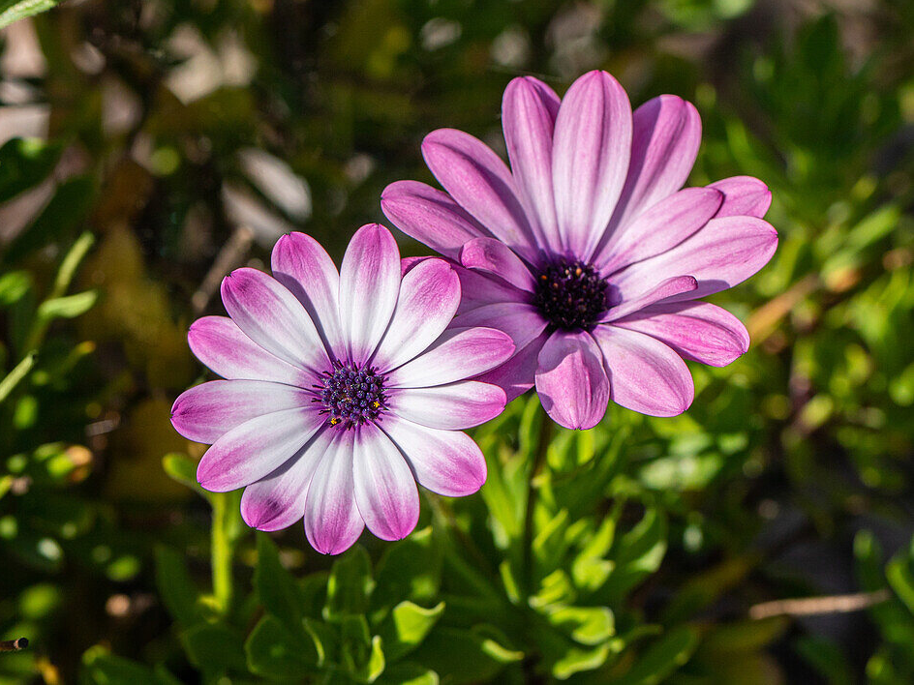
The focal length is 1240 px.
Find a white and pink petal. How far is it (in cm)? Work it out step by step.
Location: (693, 331)
Opposite edges: (622, 318), (750, 344)
Size in the image = sqrt((750 - 622)^2 + (344 - 318)^2) = 131 px
True size: about 1.9 cm
Distance = focal length * true size / size in the image = 1240 * 1.9 / 131 = 18.0 cm
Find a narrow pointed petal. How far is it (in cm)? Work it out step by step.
Location: (591, 160)
Opposite edges: (580, 258), (598, 71)
Size in the image = sqrt((598 - 580)^2 + (258 - 71)^2) = 188 px
True size: about 3.0 cm
Distance = focal length * true size / size in the image = 1240 * 3.0 / 188 = 19.8 cm
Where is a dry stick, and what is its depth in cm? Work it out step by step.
Location: (819, 604)
Opposite edges: (747, 612), (890, 597)
Size in the image = sqrt((890 - 747)^2 + (612 - 597)^2) = 144 px
True size: about 3.1 cm
Distance = focal length * true size / size in the image = 1240 * 3.1 / 144 = 26.7 cm
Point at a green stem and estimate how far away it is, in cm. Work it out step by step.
Location: (533, 497)
Opposite edges: (524, 596), (545, 412)
Size in the image = sqrt((545 - 524)^2 + (596 - 412)^2) = 185 px
True size: about 3.2 cm
Distance = focal length * true size / size in the image = 1240 * 3.2 / 185 = 21.4 cm
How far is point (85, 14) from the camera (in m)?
0.320
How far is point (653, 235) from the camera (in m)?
0.195
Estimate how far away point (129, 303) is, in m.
0.281
